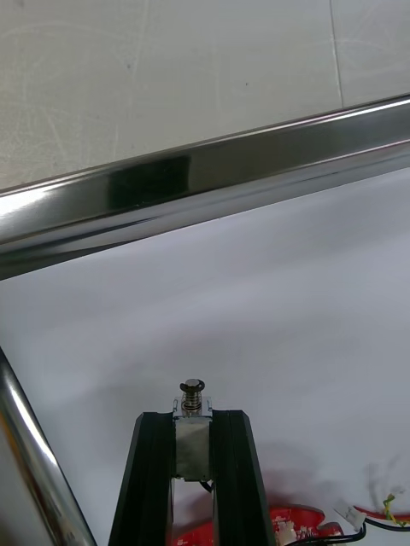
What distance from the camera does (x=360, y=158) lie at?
0.090 m

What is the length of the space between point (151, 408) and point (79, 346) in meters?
0.038

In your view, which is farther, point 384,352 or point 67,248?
point 384,352

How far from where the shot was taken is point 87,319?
11.9 cm

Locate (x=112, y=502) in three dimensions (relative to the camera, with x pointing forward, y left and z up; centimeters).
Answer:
(14.0, 3.6, -10.0)

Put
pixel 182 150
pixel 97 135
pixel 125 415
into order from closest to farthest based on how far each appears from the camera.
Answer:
1. pixel 182 150
2. pixel 97 135
3. pixel 125 415

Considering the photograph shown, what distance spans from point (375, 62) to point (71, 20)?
0.319 ft

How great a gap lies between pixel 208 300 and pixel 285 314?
0.031m

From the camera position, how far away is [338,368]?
140 millimetres

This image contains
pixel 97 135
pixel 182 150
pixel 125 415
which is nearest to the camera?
pixel 182 150

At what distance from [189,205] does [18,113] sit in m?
0.060

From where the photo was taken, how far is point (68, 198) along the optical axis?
0.080 metres

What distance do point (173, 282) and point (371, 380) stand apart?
0.097 metres

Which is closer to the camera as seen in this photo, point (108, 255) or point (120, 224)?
point (120, 224)

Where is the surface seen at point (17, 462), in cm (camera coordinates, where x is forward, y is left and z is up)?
(12.2, 6.6, -7.3)

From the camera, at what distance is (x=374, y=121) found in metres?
0.087

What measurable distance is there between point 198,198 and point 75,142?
4.7 cm

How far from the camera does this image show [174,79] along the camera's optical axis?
0.341ft

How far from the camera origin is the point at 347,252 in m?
0.126

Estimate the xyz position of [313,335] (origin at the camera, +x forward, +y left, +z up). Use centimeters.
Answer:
(13.4, -4.7, -2.8)

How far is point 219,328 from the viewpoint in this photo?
12.7cm

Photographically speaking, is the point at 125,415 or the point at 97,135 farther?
the point at 125,415

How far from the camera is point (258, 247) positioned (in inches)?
4.77
